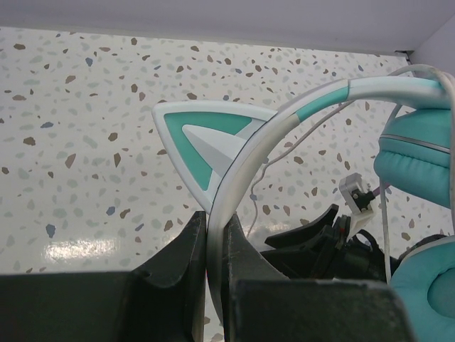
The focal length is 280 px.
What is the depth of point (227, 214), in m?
0.120
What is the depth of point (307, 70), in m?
0.664
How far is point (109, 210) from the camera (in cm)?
44.9
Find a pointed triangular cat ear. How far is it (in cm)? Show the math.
Position in the image: (204, 135)
Endpoints: (156, 105), (235, 157)
Apparent span = √((235 − 156)² + (157 − 105)²) = 95 px
Actual span ≈ 3.9 cm
Depth = focal length × actual span ÷ apparent span = 280 × 3.9 ÷ 95 = 11.5 cm
